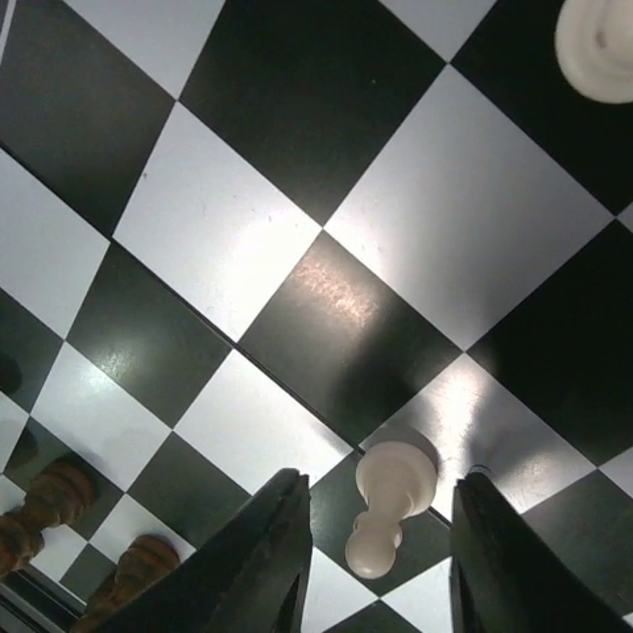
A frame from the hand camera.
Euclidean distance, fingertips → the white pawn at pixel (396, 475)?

Roughly 0.005 metres

